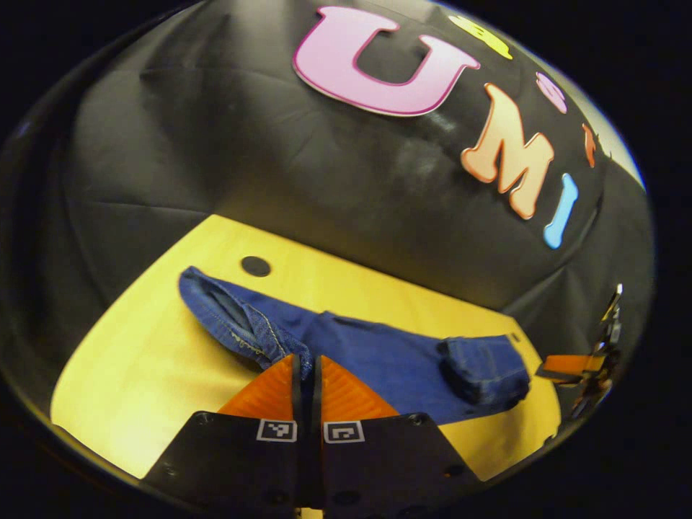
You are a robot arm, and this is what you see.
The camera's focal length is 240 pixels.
Query: the camera and the point at x=342, y=164 more than 0.5 m apart?
(A) Yes
(B) No
Result: B
Query: Is the point at x=265, y=290 nearer than 0.2 m to the camera or not?
(A) Yes
(B) No
Result: B
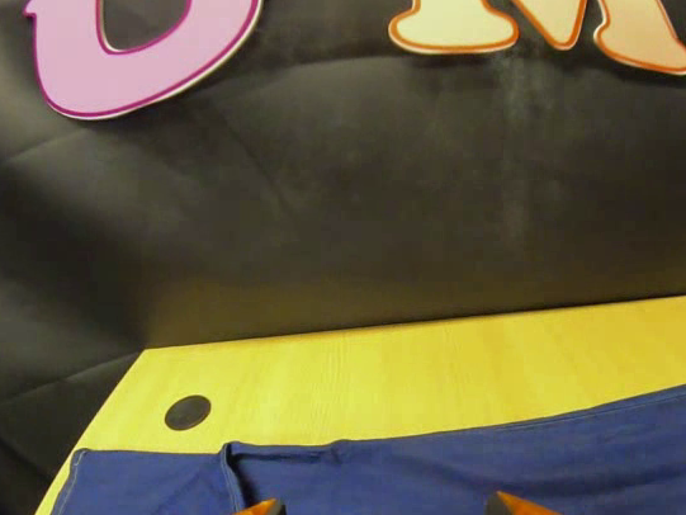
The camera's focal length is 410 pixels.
Query: the camera and the point at x=476, y=250 more than 0.2 m apart?
(A) No
(B) Yes
Result: B
Query: Is the point at x=468, y=160 nearer than 0.39 m to the camera or not?
(A) No
(B) Yes
Result: B
